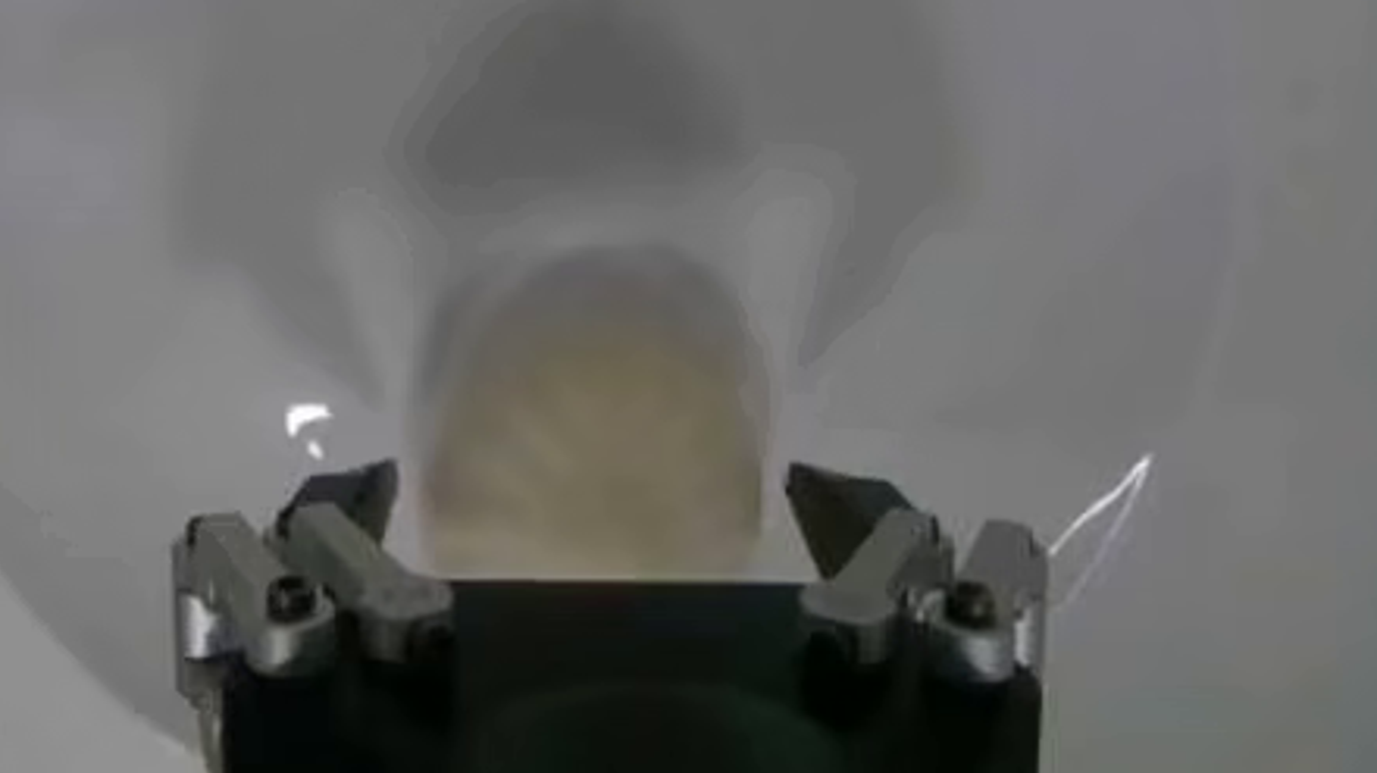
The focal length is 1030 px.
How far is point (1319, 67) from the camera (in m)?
0.27
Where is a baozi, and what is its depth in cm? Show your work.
Position in the image: (593, 430)
Opposite edges: (424, 413), (768, 413)
Size in the image = 768 - 424 = 344 px
True size ≈ 8.6 cm
Depth = focal length · true size / size in the image = 1030 · 8.6 / 344 = 25.8 cm
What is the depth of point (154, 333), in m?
0.24
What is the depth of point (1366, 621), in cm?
28.0
